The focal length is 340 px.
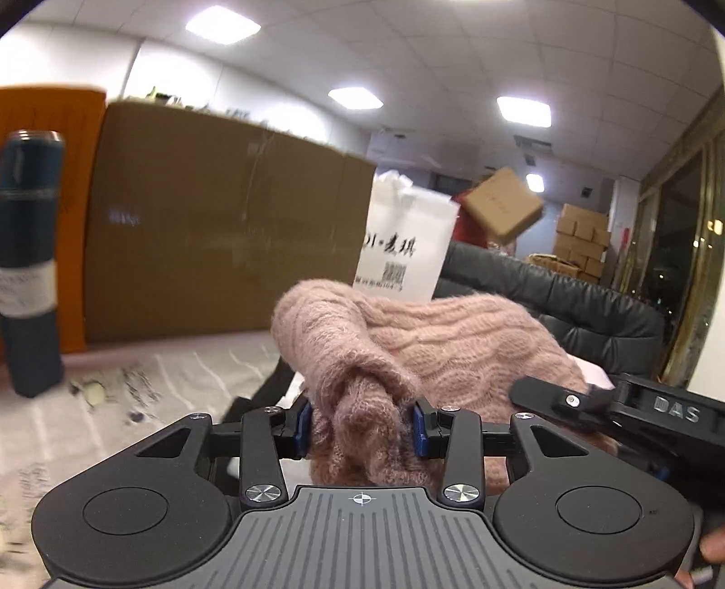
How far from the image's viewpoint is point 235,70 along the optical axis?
9.837 feet

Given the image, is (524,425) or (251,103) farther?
(251,103)

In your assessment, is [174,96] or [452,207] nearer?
[452,207]

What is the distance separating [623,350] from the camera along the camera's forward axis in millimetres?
1137

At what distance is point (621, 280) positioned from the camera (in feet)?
11.410

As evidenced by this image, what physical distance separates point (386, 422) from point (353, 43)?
132.53 inches

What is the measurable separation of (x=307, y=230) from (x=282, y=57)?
11.808 feet

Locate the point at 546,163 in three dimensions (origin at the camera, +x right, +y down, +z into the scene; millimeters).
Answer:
(2736, -2238, 4242)

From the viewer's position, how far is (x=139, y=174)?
26.2cm

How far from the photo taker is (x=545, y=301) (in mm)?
1381

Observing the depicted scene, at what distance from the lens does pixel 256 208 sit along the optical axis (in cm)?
37.7

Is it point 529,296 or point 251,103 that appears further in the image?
point 251,103

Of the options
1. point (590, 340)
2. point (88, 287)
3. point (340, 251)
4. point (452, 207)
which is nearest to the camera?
point (88, 287)

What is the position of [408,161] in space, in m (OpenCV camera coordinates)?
(0.736, -2.562, 5.334)

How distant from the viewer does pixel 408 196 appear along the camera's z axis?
1.880ft

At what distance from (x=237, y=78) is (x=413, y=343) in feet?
14.044

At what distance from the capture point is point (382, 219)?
0.589 metres

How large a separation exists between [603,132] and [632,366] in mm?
2933

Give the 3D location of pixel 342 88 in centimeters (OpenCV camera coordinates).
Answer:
(-28.3, -275.6, 351.0)

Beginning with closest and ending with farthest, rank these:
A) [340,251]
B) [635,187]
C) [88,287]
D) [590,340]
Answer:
[88,287] → [340,251] → [590,340] → [635,187]

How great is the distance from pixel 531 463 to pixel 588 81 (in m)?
3.139

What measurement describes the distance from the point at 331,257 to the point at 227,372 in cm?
23.9

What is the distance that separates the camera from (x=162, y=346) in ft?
1.047
